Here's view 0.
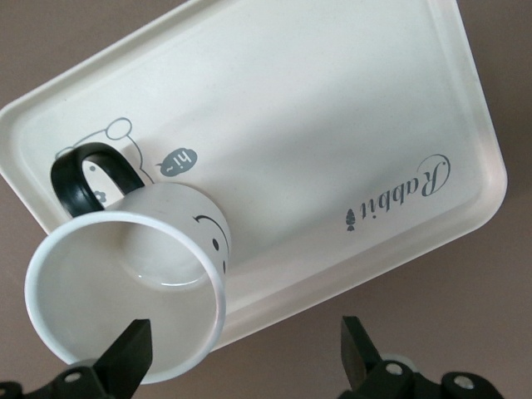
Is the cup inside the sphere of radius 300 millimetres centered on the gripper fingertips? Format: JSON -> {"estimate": true}
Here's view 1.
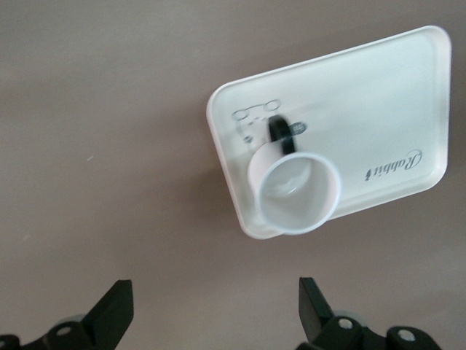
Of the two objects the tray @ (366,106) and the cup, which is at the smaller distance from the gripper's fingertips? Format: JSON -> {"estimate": "cup"}
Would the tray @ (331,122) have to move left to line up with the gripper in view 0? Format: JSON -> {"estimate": true}
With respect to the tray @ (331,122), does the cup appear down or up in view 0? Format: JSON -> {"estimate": "down"}
